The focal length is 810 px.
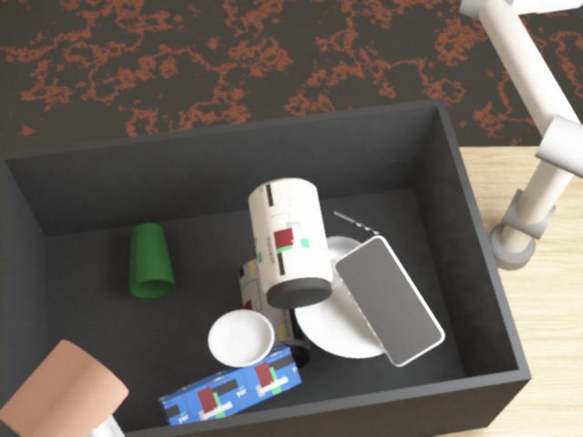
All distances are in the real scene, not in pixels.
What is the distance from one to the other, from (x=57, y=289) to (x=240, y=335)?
312mm

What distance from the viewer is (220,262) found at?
1.222m

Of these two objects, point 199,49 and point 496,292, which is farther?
point 199,49

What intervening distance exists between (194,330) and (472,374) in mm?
395

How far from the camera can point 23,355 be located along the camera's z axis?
3.302ft

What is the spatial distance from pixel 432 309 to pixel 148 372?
0.420 metres

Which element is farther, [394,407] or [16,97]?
[16,97]

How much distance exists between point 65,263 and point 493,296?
629 millimetres

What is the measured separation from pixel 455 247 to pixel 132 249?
46.0cm

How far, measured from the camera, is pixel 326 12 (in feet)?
8.269

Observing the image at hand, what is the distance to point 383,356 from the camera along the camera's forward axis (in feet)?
3.795

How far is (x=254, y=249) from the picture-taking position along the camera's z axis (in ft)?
4.048

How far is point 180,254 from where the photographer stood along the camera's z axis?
1.227m

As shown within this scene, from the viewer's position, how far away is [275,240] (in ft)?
3.266

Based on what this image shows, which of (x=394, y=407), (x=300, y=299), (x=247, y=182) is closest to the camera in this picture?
(x=394, y=407)

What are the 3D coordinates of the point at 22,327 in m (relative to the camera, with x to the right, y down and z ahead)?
(-0.339, 0.137, 1.021)

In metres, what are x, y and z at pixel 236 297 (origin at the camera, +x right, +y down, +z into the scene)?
(-0.081, 0.116, 1.196)

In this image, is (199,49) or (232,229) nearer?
(232,229)

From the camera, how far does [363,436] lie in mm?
1035

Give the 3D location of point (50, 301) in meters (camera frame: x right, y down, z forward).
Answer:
(-0.352, 0.122, 1.186)

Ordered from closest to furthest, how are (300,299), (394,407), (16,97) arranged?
(394,407), (300,299), (16,97)

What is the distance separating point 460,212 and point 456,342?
0.694 ft

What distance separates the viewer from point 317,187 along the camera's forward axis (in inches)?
48.85
